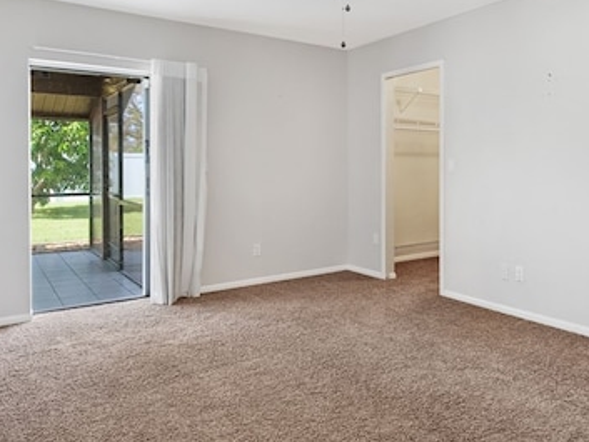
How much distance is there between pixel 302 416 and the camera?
2.64 meters

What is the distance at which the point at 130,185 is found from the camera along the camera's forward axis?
18.8ft

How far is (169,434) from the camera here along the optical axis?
2.54 meters

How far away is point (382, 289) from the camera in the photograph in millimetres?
5067

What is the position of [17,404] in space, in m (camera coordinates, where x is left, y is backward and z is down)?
(1.36, -2.94, 0.90)

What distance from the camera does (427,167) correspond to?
6.60 metres

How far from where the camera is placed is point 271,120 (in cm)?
543

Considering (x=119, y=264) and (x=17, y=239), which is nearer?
(x=17, y=239)

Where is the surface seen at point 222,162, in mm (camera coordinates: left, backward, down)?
(669, -5211, -574)

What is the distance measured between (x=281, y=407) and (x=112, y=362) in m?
1.26

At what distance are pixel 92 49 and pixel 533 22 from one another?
3527 millimetres

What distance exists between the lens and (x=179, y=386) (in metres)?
3.07

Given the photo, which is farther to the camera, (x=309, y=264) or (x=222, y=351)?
(x=309, y=264)

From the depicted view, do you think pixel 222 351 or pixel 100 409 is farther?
pixel 222 351

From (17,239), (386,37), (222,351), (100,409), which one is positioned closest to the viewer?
(100,409)

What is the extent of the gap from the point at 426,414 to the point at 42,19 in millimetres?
3975

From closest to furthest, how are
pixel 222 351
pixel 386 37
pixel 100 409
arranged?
pixel 100 409
pixel 222 351
pixel 386 37

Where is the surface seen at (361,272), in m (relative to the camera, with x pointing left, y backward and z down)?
(-0.74, -5.81, 0.55)

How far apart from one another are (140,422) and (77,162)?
5.92m

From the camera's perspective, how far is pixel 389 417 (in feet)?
8.44

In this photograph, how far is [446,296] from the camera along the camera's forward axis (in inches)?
187

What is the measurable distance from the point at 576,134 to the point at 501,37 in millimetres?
1037

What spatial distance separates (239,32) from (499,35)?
2.49 meters
